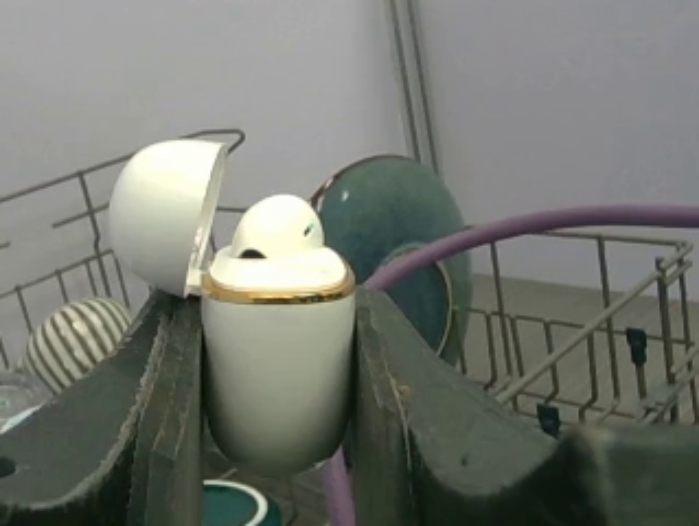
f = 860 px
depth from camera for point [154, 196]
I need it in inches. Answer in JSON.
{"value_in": 4.6}

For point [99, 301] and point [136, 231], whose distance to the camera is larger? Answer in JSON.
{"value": "point [99, 301]"}

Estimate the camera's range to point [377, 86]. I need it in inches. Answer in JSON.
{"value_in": 40.2}

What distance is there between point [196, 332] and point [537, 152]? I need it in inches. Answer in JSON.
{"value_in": 34.8}

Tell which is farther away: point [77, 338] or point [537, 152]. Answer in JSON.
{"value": "point [537, 152]"}

